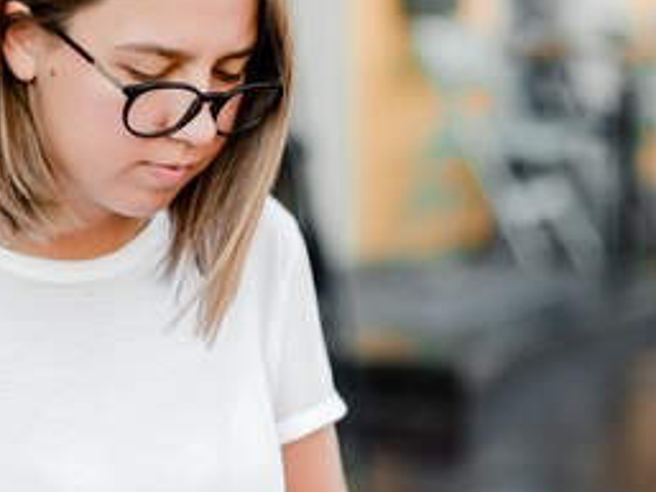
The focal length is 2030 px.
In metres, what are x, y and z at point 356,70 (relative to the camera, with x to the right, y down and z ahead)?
(0.11, -0.68, 7.85)

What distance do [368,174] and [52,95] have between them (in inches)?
257

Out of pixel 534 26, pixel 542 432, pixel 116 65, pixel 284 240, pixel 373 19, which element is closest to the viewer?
pixel 116 65

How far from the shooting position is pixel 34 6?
145cm

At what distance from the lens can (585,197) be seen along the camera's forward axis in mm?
9434

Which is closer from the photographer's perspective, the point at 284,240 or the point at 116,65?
the point at 116,65

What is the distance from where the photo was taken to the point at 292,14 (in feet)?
5.09

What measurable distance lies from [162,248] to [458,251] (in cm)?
709

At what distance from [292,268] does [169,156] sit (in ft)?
0.88

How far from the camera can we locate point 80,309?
1.52 meters

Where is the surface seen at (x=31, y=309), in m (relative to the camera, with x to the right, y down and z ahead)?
(-0.22, 0.05, 1.49)

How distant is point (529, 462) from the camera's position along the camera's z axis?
5.28 metres

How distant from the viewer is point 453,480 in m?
5.09

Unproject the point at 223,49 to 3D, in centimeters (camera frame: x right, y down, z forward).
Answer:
(-7, -14, 146)

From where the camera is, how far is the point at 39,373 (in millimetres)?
1477

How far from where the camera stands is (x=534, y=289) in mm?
7401

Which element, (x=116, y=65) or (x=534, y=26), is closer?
(x=116, y=65)

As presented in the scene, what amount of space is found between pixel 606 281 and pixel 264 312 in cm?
607

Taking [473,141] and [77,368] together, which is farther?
[473,141]

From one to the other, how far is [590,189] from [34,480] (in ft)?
27.3

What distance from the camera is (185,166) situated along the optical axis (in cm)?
147

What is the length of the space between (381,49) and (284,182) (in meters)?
3.39

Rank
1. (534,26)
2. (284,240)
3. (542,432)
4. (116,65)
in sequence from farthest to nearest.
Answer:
1. (534,26)
2. (542,432)
3. (284,240)
4. (116,65)
